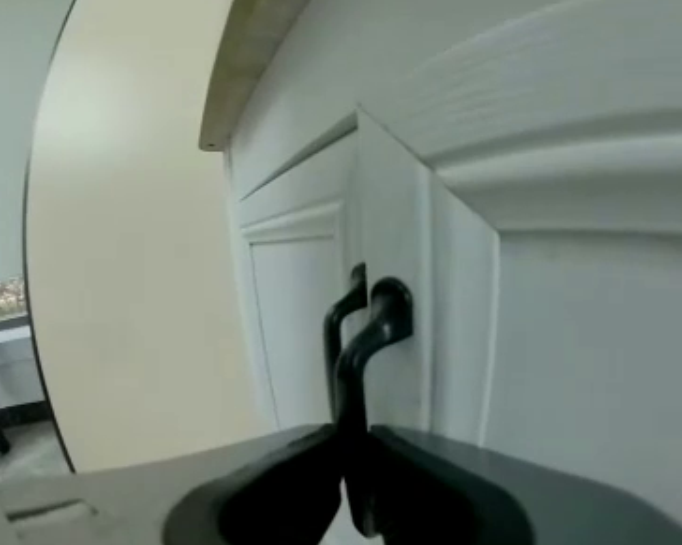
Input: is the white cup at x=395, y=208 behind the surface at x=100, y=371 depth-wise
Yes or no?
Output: no white cup visible
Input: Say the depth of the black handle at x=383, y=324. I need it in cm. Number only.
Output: 9.0
